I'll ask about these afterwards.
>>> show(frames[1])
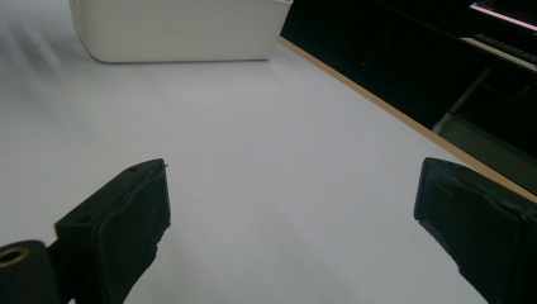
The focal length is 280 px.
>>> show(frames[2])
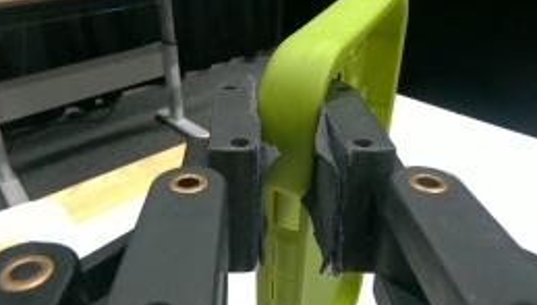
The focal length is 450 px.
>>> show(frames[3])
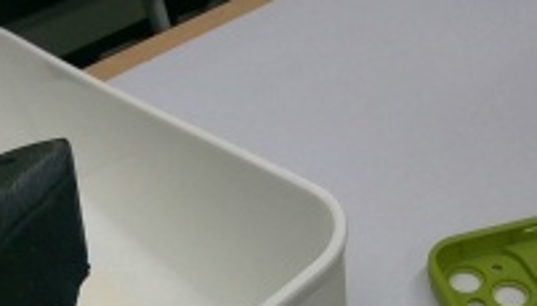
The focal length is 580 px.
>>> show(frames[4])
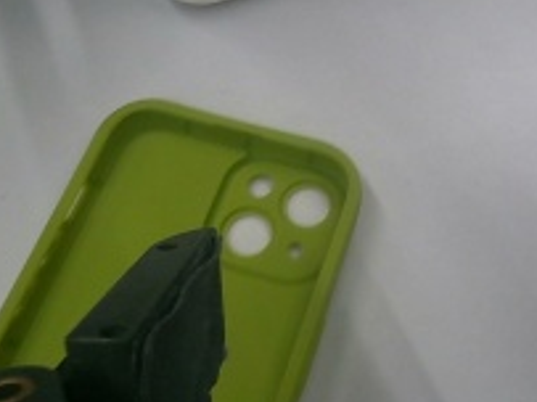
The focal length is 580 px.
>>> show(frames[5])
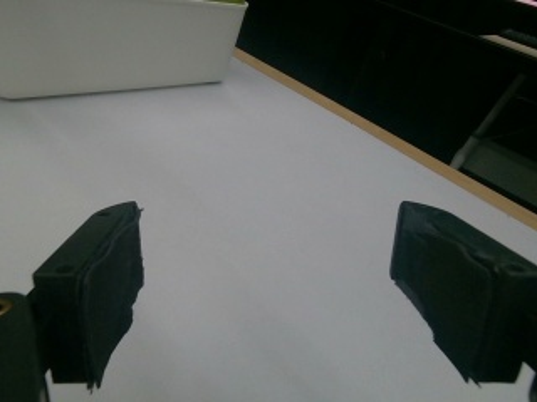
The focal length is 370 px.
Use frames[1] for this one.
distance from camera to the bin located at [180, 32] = 0.326m
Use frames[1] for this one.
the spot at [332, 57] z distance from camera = 1.593m
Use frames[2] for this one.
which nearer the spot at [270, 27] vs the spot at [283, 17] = the spot at [283, 17]
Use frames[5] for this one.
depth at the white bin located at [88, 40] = 0.307m
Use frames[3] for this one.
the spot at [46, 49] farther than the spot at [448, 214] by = 1.582m
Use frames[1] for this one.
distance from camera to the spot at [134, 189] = 0.072m
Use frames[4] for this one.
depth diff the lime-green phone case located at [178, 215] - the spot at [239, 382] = 0.024m
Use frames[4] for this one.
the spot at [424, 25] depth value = 0.192m
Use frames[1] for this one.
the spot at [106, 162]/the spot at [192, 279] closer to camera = the spot at [192, 279]
